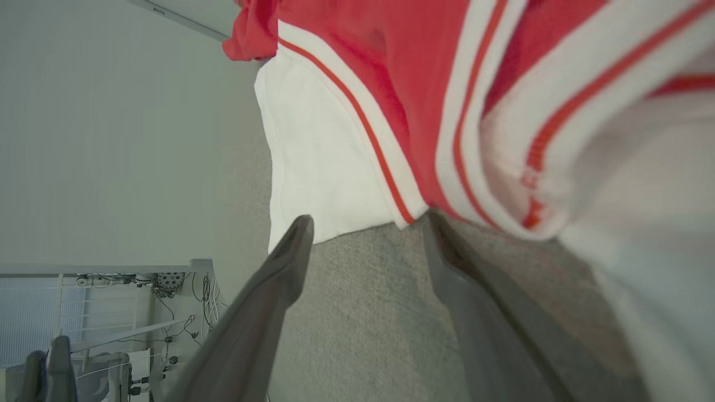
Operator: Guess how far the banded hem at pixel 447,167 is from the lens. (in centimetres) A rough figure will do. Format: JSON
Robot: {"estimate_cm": 7}
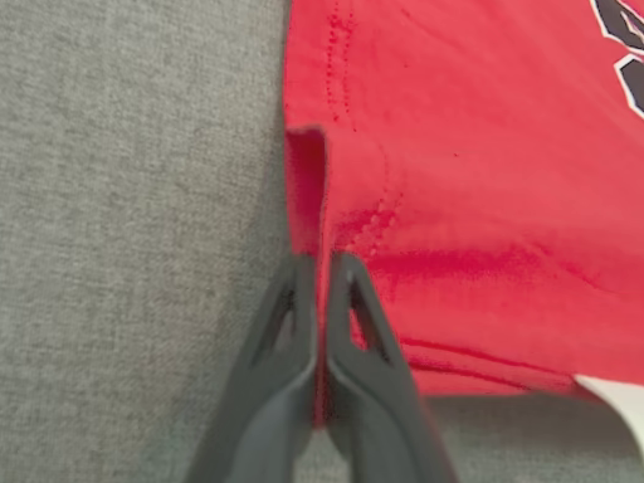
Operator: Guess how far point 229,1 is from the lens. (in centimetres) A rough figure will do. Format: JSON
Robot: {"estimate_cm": 15}
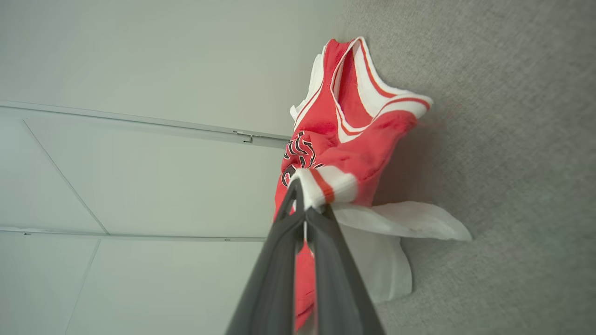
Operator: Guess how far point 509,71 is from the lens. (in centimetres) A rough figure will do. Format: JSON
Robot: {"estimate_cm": 11}
